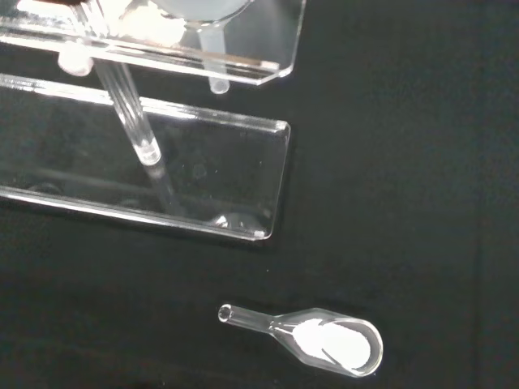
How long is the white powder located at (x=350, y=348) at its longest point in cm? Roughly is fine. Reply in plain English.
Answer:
It measures roughly 5 centimeters.
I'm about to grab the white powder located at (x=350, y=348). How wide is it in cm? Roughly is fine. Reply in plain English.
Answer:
That'd be about 2 centimeters.
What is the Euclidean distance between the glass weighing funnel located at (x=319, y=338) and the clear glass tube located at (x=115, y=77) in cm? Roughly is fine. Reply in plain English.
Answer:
It comes to 20 centimeters.
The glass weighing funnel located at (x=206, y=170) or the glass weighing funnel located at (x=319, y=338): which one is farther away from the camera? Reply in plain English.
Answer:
The glass weighing funnel located at (x=206, y=170) is farther.
